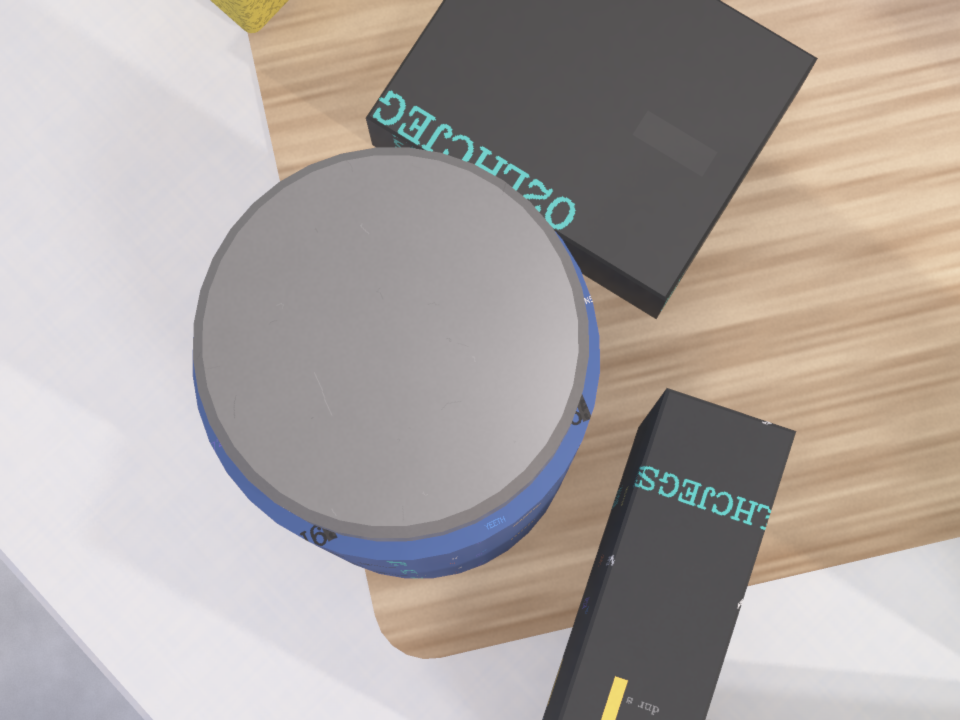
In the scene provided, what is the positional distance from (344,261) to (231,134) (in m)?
0.161

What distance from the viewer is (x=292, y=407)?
0.314 m

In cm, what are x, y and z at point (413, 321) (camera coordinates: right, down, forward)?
(-1.2, -0.7, 31.6)

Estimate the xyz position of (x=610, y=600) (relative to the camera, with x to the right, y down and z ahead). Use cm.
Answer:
(2.7, 5.0, 37.3)

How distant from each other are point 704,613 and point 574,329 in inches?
3.40

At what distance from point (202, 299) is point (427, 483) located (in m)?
0.052

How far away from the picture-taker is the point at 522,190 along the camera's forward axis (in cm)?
43.6

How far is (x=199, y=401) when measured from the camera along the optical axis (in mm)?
334

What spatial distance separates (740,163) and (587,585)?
4.36 inches

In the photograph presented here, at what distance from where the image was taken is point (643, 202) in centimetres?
43.6

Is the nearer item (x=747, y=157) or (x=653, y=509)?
(x=653, y=509)

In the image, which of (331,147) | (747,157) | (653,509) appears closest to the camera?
(653,509)

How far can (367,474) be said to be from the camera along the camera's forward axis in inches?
12.29

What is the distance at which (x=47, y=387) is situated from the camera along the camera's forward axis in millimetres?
458

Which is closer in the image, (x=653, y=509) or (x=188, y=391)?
(x=653, y=509)

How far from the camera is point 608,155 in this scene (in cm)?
43.7

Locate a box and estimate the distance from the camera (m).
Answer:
(601, 119), 0.439 m

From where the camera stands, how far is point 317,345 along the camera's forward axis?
0.316 metres
